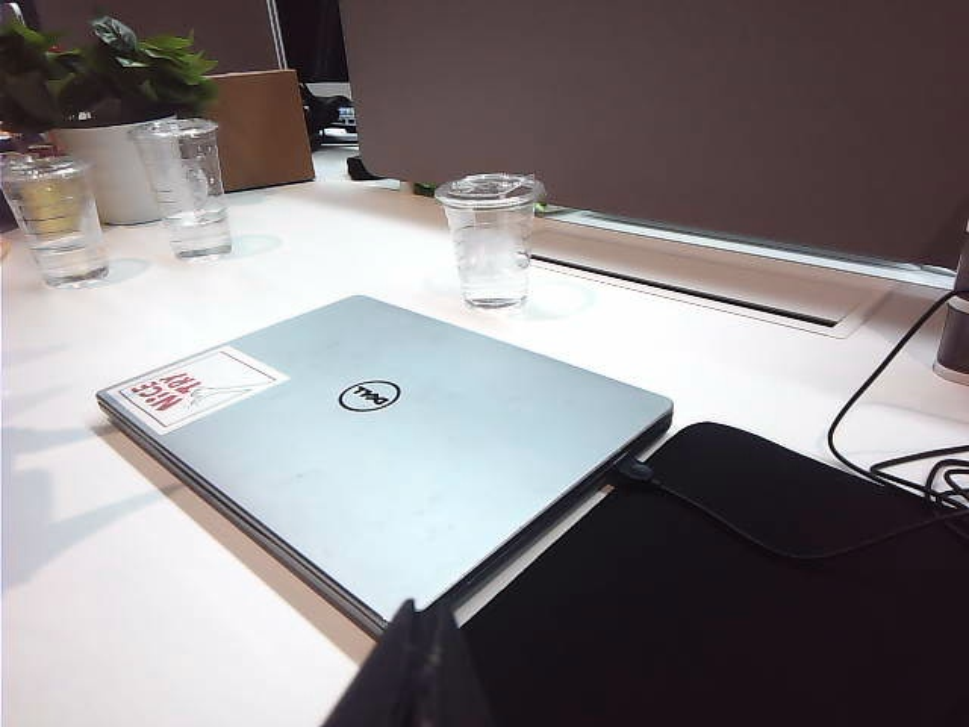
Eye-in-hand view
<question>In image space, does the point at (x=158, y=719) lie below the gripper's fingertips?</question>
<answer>yes</answer>
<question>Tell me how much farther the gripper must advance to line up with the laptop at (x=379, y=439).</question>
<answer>25.8 cm</answer>
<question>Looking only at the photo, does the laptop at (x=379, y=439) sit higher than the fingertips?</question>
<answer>yes</answer>
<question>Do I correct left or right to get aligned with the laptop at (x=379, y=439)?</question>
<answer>left</answer>
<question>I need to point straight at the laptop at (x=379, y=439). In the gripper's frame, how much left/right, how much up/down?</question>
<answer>6.4 cm left, then 17.0 cm down</answer>
